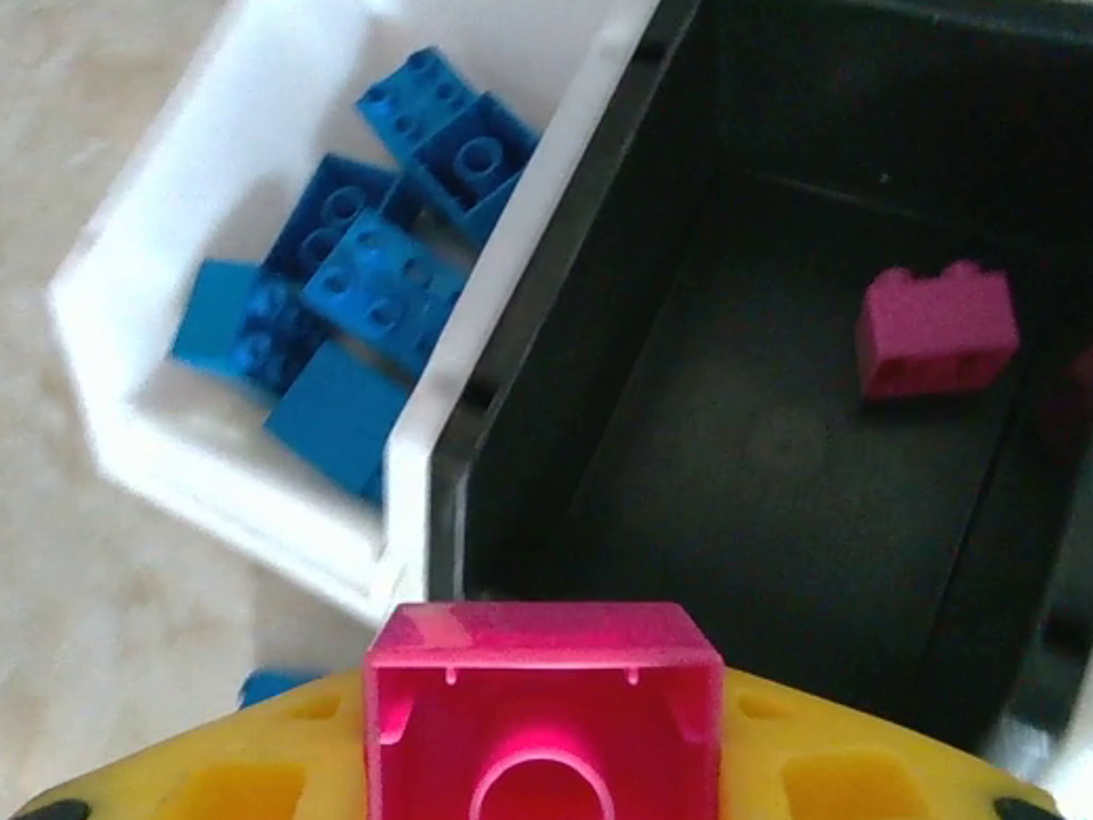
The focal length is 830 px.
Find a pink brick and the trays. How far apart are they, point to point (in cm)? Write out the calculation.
Pink brick: pixel (543, 730), depth ≈ 7.0 cm
Trays: pixel (452, 7), depth ≈ 24.7 cm
Gap across the image ≈ 14.8 cm
Depth gap = 24.7 − 7.0 = 17.7 cm
Total distance = √(gap across the image² + depth gap²) = √(14.8² + 17.7²) = 23.1 cm
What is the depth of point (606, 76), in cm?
19.2
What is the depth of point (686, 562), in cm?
22.5
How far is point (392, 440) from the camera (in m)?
0.176
